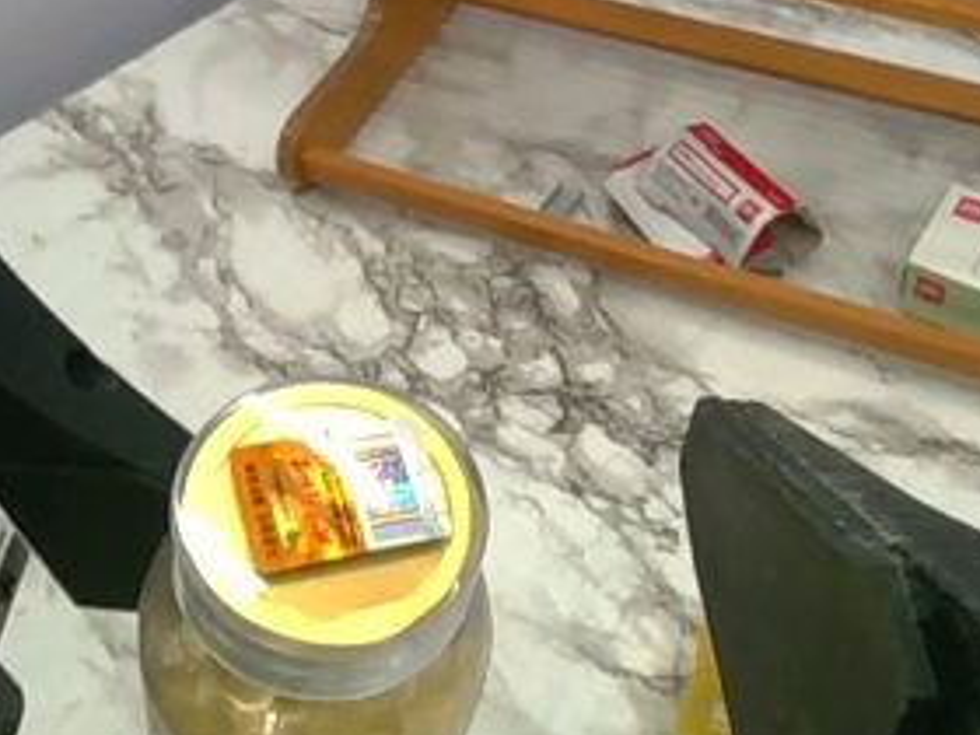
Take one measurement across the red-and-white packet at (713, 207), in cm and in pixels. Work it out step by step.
Actual size: about 5.1 cm
Edges: (675, 246), (757, 164)
Size in pixels = sqrt((757 - 675)^2 + (246 - 164)^2) = 116 px
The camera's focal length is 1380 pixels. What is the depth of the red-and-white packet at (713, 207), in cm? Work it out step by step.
Distance = focal length * actual size / size in pixels = 1380 * 5.1 / 116 = 60.7 cm
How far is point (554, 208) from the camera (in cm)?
66.5
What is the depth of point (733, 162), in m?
0.623
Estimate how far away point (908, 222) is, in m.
0.647
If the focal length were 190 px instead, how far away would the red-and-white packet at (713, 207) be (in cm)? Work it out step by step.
Distance = focal length * actual size / size in pixels = 190 * 5.1 / 116 = 8.4 cm
